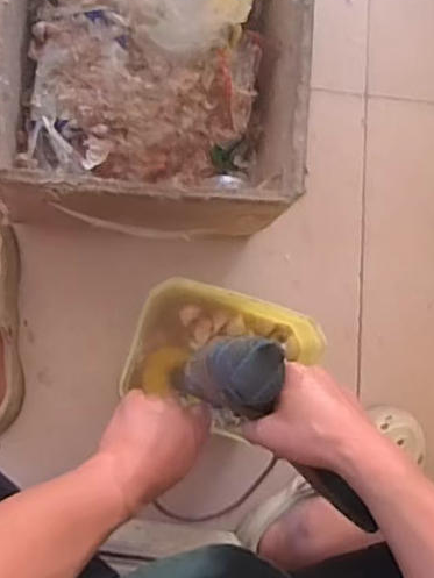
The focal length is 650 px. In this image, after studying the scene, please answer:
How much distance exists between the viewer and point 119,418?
582 mm

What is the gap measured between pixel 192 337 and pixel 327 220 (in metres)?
0.293

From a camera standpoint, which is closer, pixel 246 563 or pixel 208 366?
pixel 246 563

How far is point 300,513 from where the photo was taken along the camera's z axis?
0.762m

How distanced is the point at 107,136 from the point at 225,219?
0.630 ft

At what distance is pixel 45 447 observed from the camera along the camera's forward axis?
80.0 centimetres

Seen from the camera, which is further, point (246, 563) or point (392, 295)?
point (392, 295)

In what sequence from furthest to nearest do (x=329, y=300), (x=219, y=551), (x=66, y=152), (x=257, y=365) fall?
(x=329, y=300)
(x=66, y=152)
(x=257, y=365)
(x=219, y=551)

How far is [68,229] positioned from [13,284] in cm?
9.5

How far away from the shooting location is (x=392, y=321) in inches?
35.09

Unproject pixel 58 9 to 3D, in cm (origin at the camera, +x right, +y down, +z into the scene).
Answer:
(-19.4, -34.1, 78.4)

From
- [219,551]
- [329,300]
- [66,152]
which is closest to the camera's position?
[219,551]

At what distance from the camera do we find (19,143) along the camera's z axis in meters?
0.798

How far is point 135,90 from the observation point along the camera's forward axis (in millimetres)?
765

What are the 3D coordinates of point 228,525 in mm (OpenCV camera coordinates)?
(13, 289, 805)

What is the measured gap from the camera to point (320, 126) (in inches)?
35.66

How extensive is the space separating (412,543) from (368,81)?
2.174 ft

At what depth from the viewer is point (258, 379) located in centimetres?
51.9

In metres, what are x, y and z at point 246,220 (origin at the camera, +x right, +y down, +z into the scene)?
(0.030, -0.074, 0.707)

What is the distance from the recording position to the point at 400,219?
0.907 meters

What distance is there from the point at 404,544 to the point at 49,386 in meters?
0.487

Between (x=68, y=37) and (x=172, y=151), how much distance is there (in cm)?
18.6

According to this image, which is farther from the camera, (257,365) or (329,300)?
(329,300)
